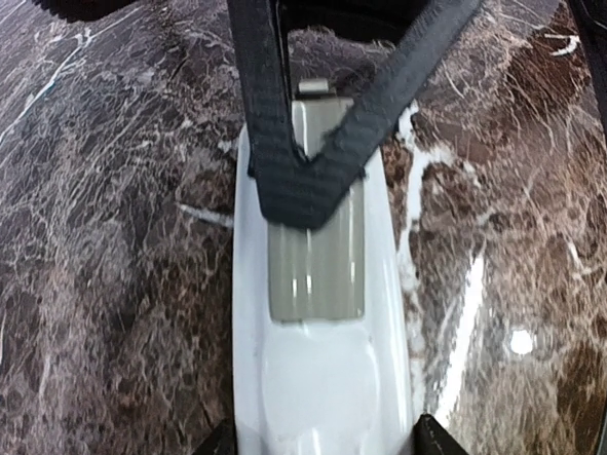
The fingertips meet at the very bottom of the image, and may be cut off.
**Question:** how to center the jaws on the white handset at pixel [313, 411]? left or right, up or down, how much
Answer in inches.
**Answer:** left 0.2 inches and up 0.7 inches

